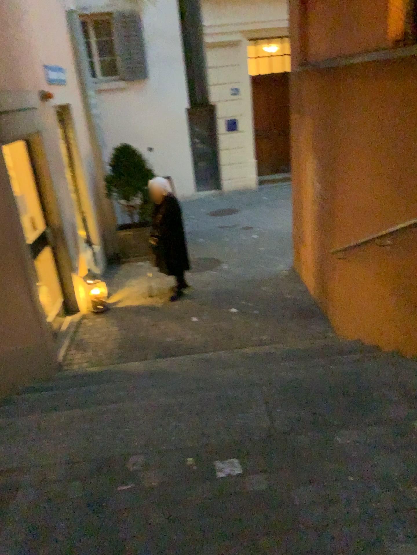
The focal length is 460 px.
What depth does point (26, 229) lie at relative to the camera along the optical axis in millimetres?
4230

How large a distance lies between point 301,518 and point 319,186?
11.4 ft

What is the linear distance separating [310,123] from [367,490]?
3794 mm

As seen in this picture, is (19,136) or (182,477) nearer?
(182,477)

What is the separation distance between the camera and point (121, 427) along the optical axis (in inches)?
85.5

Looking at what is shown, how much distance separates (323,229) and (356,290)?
0.94m

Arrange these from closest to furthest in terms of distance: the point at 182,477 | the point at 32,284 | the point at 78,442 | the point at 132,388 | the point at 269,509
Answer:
1. the point at 269,509
2. the point at 182,477
3. the point at 78,442
4. the point at 132,388
5. the point at 32,284

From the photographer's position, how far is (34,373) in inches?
149

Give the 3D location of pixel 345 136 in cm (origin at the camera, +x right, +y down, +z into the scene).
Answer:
(110, -107, 366)

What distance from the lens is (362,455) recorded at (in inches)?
72.9

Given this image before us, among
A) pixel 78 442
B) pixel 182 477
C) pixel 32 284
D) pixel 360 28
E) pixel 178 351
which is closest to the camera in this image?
pixel 182 477

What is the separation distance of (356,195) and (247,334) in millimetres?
1845

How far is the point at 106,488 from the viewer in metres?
1.82

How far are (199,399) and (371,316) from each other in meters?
1.73

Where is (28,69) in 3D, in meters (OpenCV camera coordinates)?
(-1.78, -2.00, 4.55)

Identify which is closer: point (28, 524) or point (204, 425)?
point (28, 524)

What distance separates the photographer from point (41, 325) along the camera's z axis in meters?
3.97

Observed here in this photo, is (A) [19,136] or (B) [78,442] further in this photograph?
(A) [19,136]

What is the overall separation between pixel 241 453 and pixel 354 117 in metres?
2.63

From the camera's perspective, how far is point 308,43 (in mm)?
4738

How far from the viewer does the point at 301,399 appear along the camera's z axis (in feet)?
7.40

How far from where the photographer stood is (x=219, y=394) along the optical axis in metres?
2.37

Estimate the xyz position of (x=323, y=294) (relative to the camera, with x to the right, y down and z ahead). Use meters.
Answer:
(1.19, 0.24, 4.73)
